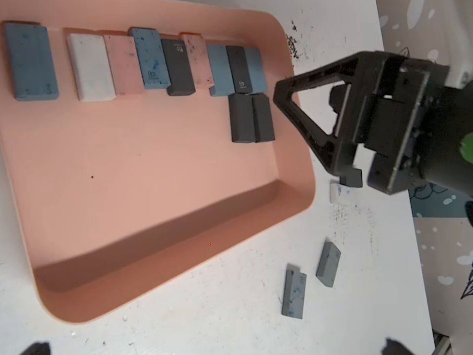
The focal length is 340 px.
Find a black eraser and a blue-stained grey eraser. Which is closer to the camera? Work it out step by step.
Black eraser: at (173, 48), depth ≈ 28.8 cm
Blue-stained grey eraser: at (26, 37), depth ≈ 21.5 cm
Comparison: 21.5 < 28.8
Answer: blue-stained grey eraser
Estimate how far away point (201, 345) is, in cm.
28.8
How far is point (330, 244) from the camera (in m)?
0.415
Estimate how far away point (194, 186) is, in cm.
29.8
